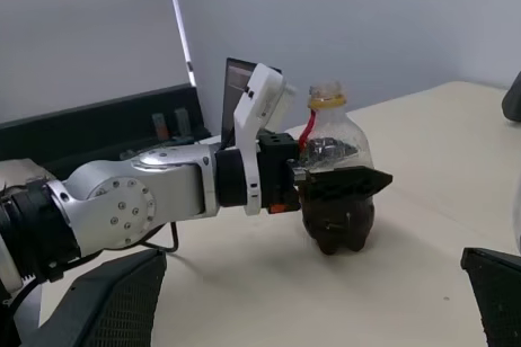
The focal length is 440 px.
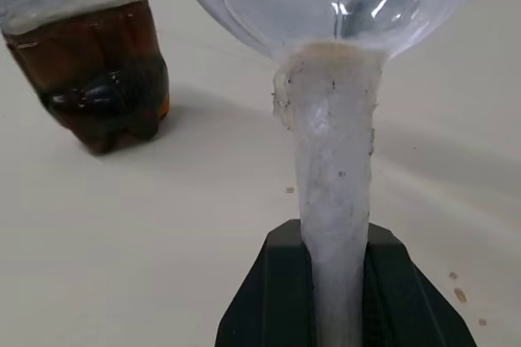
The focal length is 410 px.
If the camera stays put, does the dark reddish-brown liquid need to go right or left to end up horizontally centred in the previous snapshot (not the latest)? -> left
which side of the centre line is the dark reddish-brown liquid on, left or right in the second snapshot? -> left
